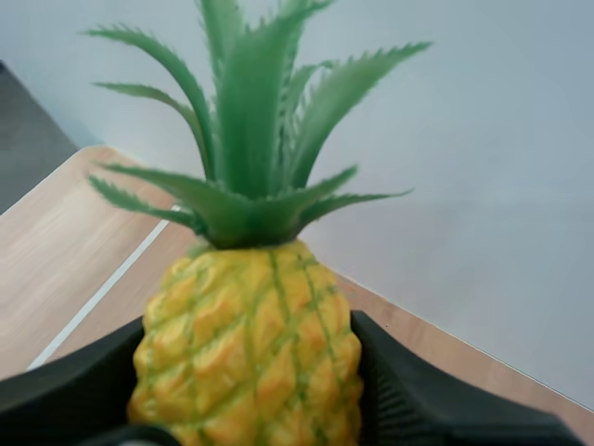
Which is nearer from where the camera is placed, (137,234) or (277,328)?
(277,328)

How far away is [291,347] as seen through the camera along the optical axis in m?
0.080

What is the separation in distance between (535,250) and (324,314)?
23.5 centimetres

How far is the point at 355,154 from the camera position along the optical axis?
0.281 m

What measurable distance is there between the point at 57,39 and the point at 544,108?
0.472 m

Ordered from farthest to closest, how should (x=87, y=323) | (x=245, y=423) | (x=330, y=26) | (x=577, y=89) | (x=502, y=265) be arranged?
(x=87, y=323)
(x=502, y=265)
(x=330, y=26)
(x=577, y=89)
(x=245, y=423)

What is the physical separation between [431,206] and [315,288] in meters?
0.217

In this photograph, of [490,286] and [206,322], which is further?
[490,286]

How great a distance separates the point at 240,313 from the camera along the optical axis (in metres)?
0.080

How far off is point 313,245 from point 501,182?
0.277 m

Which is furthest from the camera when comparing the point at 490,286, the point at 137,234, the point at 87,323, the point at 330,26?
the point at 137,234

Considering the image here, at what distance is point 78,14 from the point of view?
1.080 feet

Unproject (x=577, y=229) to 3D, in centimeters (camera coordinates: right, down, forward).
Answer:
(17.4, 0.2, 22.2)

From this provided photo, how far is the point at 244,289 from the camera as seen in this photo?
8.3 cm

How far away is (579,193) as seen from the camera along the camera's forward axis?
0.663 ft

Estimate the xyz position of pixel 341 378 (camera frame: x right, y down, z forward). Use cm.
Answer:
(1.0, 3.7, 8.6)

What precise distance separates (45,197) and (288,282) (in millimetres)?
616

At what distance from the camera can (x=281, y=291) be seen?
85mm

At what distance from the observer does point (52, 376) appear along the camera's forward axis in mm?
71

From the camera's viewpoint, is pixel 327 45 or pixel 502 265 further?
pixel 502 265

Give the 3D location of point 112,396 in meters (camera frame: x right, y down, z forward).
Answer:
(-0.044, 0.040, 0.084)

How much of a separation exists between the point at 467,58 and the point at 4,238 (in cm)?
62.8

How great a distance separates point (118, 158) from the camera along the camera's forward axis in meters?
0.593
